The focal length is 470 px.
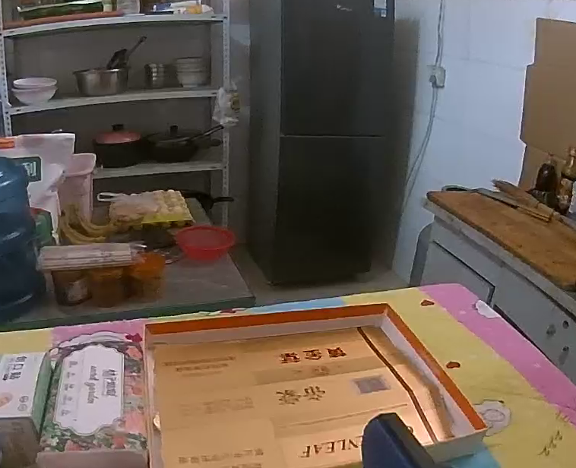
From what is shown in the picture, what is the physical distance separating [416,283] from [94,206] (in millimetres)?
1245

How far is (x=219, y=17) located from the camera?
190.8 centimetres

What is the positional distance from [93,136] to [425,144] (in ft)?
5.36

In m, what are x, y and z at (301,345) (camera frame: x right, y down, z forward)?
(0.017, 0.127, 0.529)

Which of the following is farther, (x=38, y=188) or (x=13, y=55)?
(x=13, y=55)

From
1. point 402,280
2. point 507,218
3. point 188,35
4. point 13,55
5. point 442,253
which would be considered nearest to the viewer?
point 507,218

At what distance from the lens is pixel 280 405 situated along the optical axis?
16.78 inches

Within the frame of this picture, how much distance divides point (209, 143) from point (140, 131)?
14.86 inches

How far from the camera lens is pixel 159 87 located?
2.15 meters

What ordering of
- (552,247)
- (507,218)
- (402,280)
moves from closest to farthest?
(552,247) → (507,218) → (402,280)

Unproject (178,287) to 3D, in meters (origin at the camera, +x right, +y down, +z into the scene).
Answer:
(-0.286, 0.141, 1.200)

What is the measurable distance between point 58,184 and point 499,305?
1352mm

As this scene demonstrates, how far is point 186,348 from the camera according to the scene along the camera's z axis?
1.649ft

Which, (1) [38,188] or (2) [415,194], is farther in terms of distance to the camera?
(2) [415,194]

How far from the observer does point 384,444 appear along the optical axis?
0.327 feet

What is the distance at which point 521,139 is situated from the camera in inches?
64.90

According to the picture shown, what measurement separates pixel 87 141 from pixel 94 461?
2.11 meters

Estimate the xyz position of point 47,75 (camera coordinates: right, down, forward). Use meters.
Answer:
(-1.136, -0.818, 1.989)

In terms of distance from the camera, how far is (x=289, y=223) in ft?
7.21

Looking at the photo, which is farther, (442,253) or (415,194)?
(415,194)

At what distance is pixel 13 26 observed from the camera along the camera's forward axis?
5.140 feet

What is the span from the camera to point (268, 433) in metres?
0.39

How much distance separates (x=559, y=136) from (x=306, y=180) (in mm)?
1149
